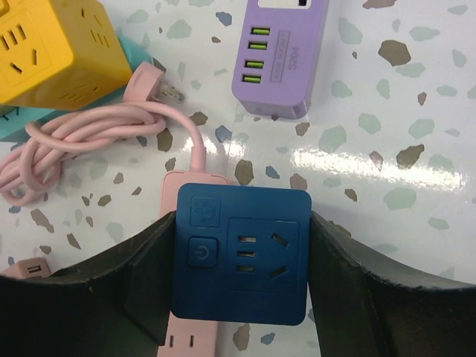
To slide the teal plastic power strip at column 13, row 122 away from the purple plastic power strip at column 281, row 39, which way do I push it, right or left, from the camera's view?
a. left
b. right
a.
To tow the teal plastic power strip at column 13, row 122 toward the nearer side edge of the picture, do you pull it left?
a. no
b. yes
b.
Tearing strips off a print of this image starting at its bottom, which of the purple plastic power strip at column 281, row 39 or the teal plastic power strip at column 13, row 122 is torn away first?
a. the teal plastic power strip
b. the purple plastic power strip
a.
